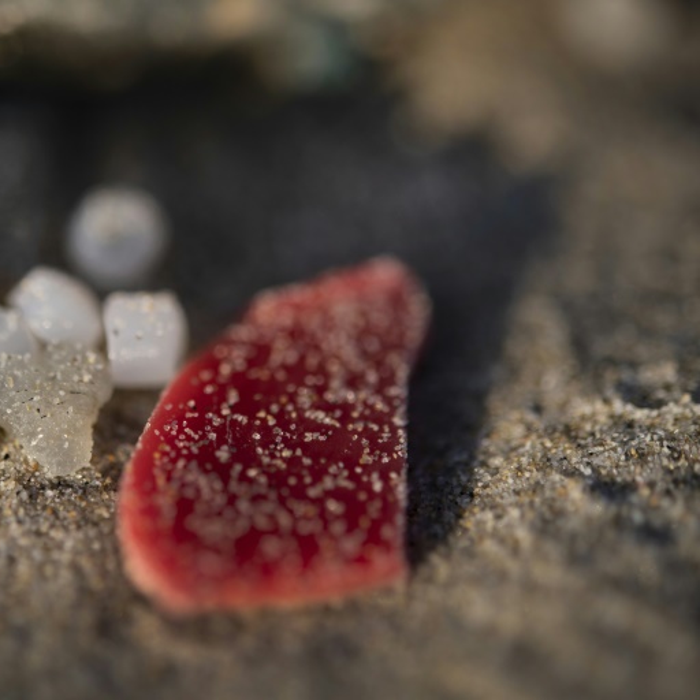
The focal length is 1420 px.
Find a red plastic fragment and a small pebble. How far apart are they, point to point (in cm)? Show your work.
Red plastic fragment: at (280, 450), depth ≈ 5.1 cm
Small pebble: at (49, 404), depth ≈ 5.2 cm
Offset in the image plane ≈ 0.9 cm
Depth offset = 5.2 - 5.1 = 0.1 cm
Total distance = √(offset in the image plane² + depth offset²) = √(0.9² + 0.1²) = 0.9 cm
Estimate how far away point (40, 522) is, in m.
0.050
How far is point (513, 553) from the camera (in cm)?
4.8
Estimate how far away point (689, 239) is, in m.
0.066
